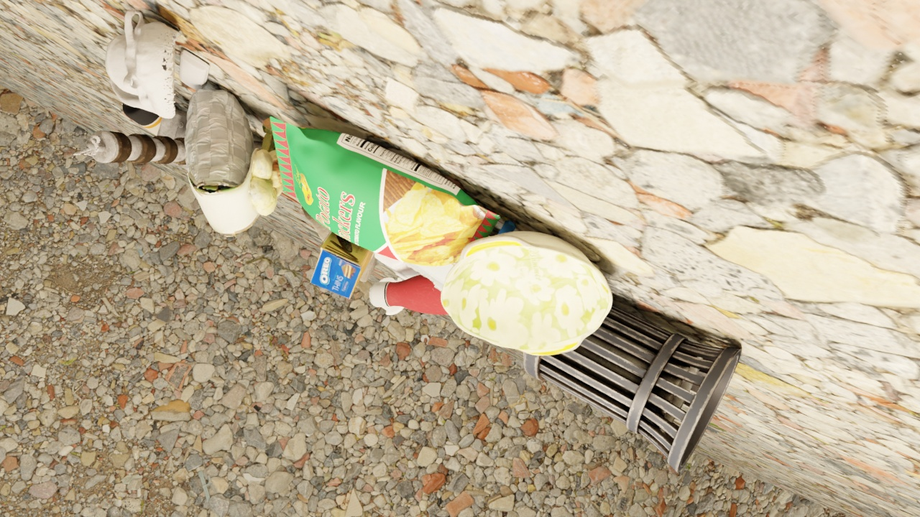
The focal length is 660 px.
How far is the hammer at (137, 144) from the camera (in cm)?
91.7
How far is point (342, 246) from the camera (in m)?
1.16
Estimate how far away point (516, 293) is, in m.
0.72
